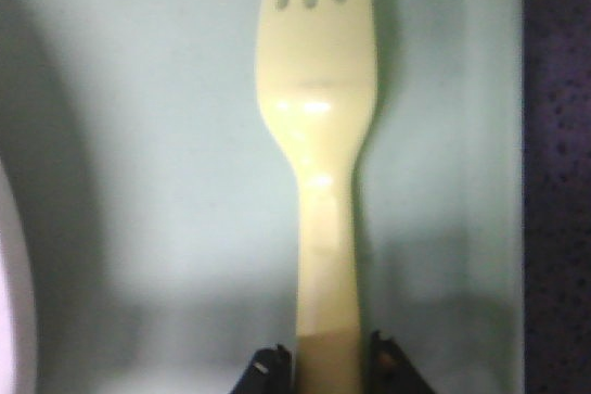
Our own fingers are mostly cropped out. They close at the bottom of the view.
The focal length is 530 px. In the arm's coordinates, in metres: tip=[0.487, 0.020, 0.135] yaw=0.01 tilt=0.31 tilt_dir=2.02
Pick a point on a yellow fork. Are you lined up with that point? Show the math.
Yellow fork: pixel (316, 42)
Spot straight below the gripper: (332, 389)
Error right in the picture ~ -0.002 m
Error up in the picture ~ 0.074 m
Picture right, in the arm's axes = (cos(yaw), sin(yaw)) = (cos(0.01), sin(0.01)) = (1.000, 0.010)
Picture up, in the arm's axes = (-sin(yaw), cos(yaw)) = (-0.010, 1.000)
Move = error right * picture right + error up * picture up = -0.002 * (1.000, 0.010) + 0.074 * (-0.010, 1.000) = (-0.003, 0.074) m
Target = tip + move = (0.487, 0.020) + (-0.003, 0.074) = (0.484, 0.094) m
Distance to move = sqrt((-0.003)**2 + 0.074**2) = 0.074 m
Lined up (within 0.02 m)? 0.074 >= 0.02, so no
